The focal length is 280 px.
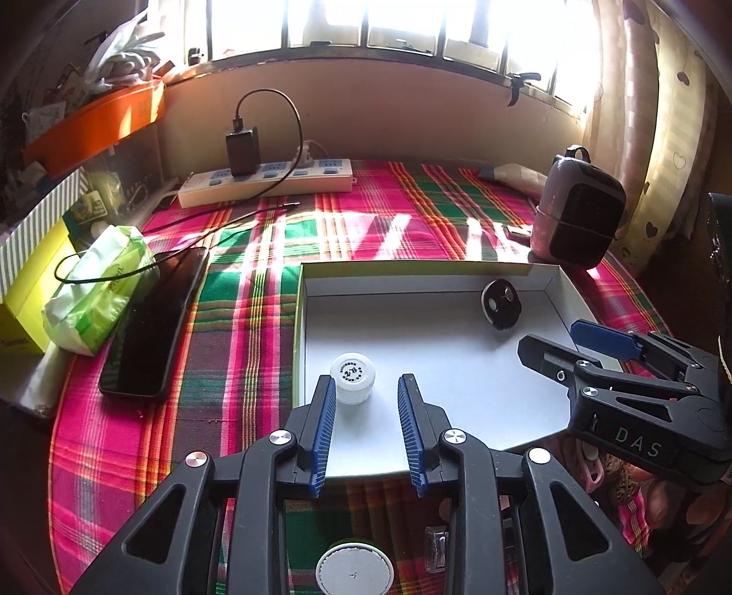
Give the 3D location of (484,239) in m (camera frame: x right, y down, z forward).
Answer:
(0.140, -0.084, 0.305)

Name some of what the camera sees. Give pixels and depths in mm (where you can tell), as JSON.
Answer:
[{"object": "black round disc", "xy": [501, 305], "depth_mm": 207}, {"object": "shallow white tray", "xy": [412, 279], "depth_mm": 221}, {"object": "small white capped bottle", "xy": [353, 378], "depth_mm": 158}, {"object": "white lid", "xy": [355, 570]}, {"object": "dark phone", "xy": [151, 321], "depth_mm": 187}, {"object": "power strip", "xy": [266, 181], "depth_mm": 327}]

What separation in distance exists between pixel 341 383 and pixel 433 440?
8.5 centimetres

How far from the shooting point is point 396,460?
145 millimetres

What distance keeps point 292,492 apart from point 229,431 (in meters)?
0.108

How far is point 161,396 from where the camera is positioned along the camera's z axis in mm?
152

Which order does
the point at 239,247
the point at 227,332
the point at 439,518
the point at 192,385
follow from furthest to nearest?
the point at 239,247, the point at 227,332, the point at 192,385, the point at 439,518

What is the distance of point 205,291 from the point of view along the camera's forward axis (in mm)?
222

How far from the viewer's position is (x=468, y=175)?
1.506ft

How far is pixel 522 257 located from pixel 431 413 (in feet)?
0.892

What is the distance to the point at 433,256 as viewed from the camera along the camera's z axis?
27.3cm

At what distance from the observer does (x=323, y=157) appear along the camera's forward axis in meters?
0.422

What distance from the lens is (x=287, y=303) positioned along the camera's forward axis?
0.718ft

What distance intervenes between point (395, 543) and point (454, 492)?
0.295 feet

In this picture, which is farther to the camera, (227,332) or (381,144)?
(381,144)

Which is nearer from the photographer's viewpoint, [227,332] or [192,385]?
[192,385]

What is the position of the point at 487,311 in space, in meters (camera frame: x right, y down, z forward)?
(0.094, 0.001, 0.204)

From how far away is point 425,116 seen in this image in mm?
426
